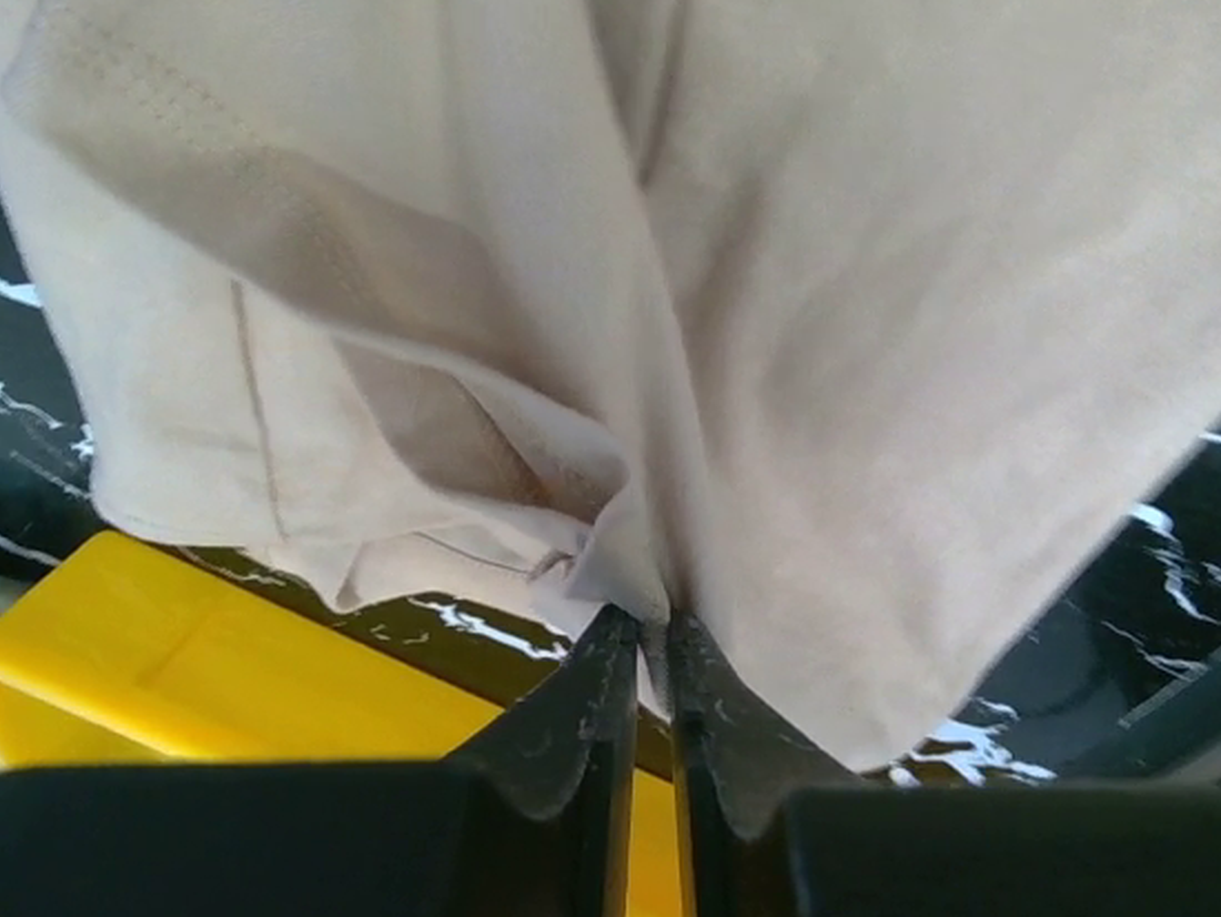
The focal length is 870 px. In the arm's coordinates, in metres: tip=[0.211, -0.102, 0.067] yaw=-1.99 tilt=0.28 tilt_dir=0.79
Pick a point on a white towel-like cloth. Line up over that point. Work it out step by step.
White towel-like cloth: pixel (791, 303)
Going straight down, the gripper lands at: (661, 612)
Gap right in the image ≈ 0.011 m
Gap up in the image ≈ 0.036 m
Image right, in the arm's axes = (cos(yaw), sin(yaw)) = (cos(-1.99), sin(-1.99)) = (-0.407, -0.913)
Image up, in the arm's axes = (-sin(yaw), cos(yaw)) = (0.913, -0.407)
Move = gap right × image right + gap up × image up = 0.011 × (-0.407, -0.913) + 0.036 × (0.913, -0.407) = (0.028, -0.025) m
Target = tip + move = (0.211, -0.102) + (0.028, -0.025) = (0.239, -0.127) m
Length of the move = √(0.028² + (-0.025)²) = 0.038 m
Lined up before moving (within 0.02 m)? 0.038 ≥ 0.02, so no
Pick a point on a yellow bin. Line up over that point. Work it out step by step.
Yellow bin: pixel (129, 658)
Going straight down, the gripper lands at: (661, 612)
Gap right in the image ≈ -0.172 m
Gap up in the image ≈ -0.100 m
Image right, in the arm's axes = (cos(yaw), sin(yaw)) = (cos(-1.99), sin(-1.99)) = (-0.407, -0.913)
Image up, in the arm's axes = (-sin(yaw), cos(yaw)) = (0.913, -0.407)
Move = gap right × image right + gap up × image up = -0.172 × (-0.407, -0.913) + (-0.100) × (0.913, -0.407) = (-0.021, 0.198) m
Target = tip + move = (0.211, -0.102) + (-0.021, 0.198) = (0.190, 0.096) m
Length of the move = √((-0.021)² + 0.198²) = 0.199 m
Lined up before moving (within 0.02 m)? 0.199 ≥ 0.02, so no
